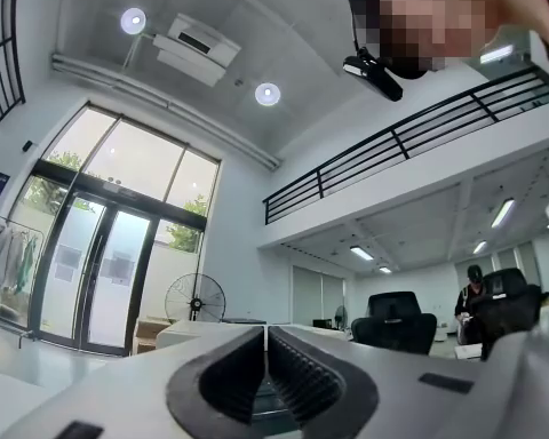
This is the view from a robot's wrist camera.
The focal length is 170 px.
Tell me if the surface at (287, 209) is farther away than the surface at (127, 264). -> yes
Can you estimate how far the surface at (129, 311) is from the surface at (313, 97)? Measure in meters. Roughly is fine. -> 6.0 m
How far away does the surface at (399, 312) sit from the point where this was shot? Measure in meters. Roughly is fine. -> 0.8 m
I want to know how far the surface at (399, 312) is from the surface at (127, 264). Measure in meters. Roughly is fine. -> 3.4 m
